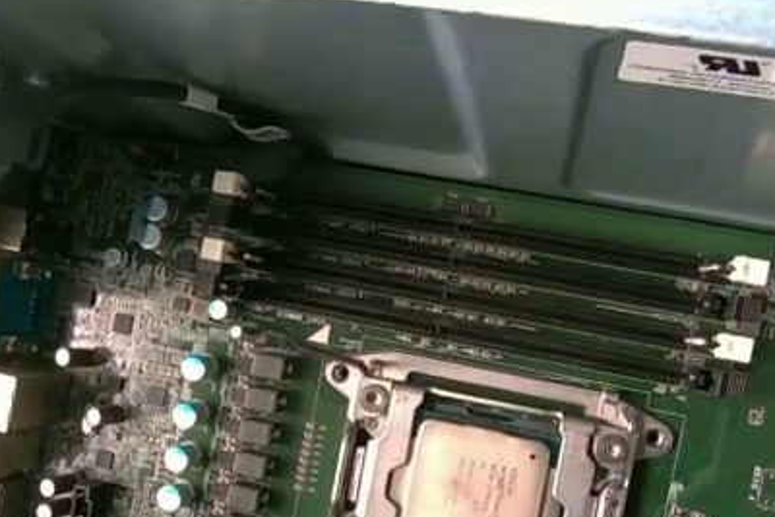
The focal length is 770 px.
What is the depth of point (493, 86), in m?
0.138
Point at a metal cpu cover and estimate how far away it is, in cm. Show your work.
Location: (462, 498)
Edges: (338, 465), (620, 515)
Apparent span = sqrt((620 - 338)**2 + (515 - 465)**2) = 286 px
Real span ~ 8.2 cm
Depth = focal length * real span / apparent span = 770 * 8.2 / 286 = 22.1 cm
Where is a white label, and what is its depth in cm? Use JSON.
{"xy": [651, 62], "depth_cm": 11.5}
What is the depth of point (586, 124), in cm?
15.3
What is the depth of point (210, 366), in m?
0.238
